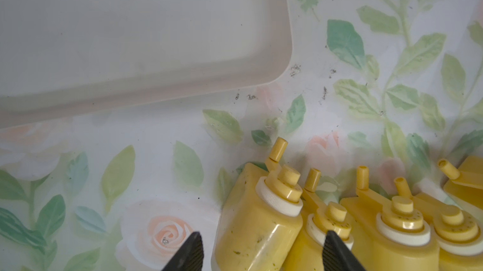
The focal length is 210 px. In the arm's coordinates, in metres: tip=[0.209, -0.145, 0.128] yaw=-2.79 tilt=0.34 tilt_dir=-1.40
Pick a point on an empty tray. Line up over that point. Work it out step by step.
Empty tray: at (115, 22)
Going straight down, the gripper lands at: (260, 190)
Offset right in the image ~ -0.126 m
Offset up in the image ~ 0.122 m
Image right, in the arm's axes = (cos(yaw), sin(yaw)) = (cos(-2.79), sin(-2.79)) = (-0.939, -0.344)
Image up, in the arm's axes = (-sin(yaw), cos(yaw)) = (0.344, -0.939)
Move = offset right * image right + offset up * image up = -0.126 * (-0.939, -0.344) + 0.122 * (0.344, -0.939) = (0.160, -0.071) m
Goal = tip + move = (0.209, -0.145) + (0.160, -0.071) = (0.369, -0.216) m
Length of the move = sqrt(0.160**2 + (-0.071)**2) = 0.175 m
Lined up already (within 0.02 m)? 0.175 >= 0.02, so no
